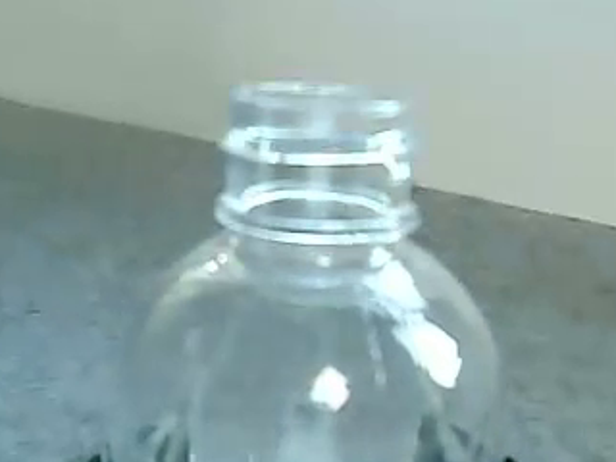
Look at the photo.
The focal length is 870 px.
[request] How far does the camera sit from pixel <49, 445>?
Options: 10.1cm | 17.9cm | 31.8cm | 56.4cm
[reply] 31.8cm
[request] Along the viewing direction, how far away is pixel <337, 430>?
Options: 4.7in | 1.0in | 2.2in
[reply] 4.7in
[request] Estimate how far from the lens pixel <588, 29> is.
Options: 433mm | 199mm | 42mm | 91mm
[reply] 433mm
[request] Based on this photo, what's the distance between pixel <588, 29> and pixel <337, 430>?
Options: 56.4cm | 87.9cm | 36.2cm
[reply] 36.2cm
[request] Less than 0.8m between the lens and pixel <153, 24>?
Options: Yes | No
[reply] Yes
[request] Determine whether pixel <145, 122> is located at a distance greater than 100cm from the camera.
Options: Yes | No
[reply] No
